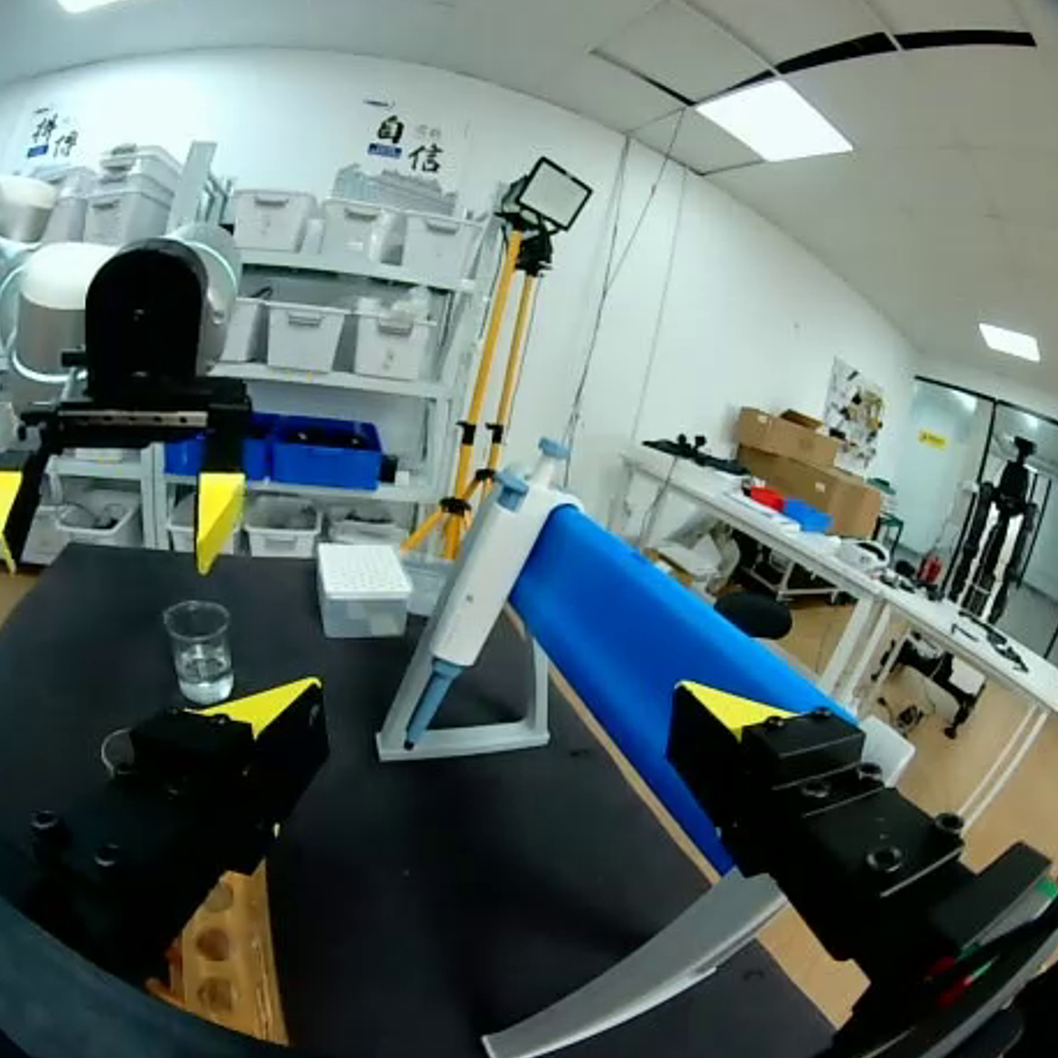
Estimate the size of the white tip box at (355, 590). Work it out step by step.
True size ~ 11.2 cm
Opposite edges: (317, 590), (412, 590)
Size in pixels = 412 - 317 = 95 px
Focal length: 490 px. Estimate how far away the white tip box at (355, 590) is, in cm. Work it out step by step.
Distance from the camera = focal length * true size / size in pixels = 490 * 11.2 / 95 = 57.8 cm
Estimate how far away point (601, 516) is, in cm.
295.6
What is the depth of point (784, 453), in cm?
285.5
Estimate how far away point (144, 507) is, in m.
1.542
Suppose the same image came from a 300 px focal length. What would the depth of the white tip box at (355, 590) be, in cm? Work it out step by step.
Distance from the camera = focal length * true size / size in pixels = 300 * 11.2 / 95 = 35.4 cm
